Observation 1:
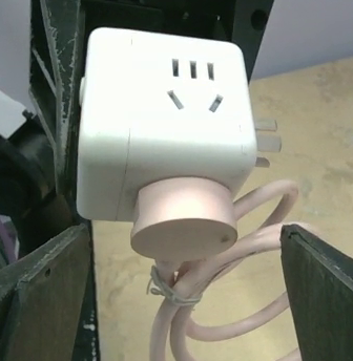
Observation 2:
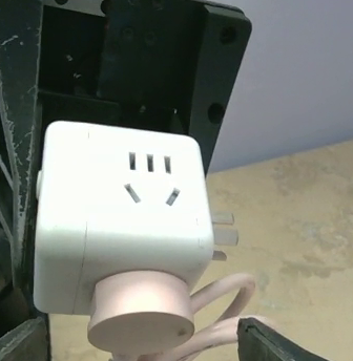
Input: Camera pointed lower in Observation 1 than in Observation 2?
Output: Yes
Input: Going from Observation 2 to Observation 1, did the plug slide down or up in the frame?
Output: Up
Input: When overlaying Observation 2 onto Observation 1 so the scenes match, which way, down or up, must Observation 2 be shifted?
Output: Up
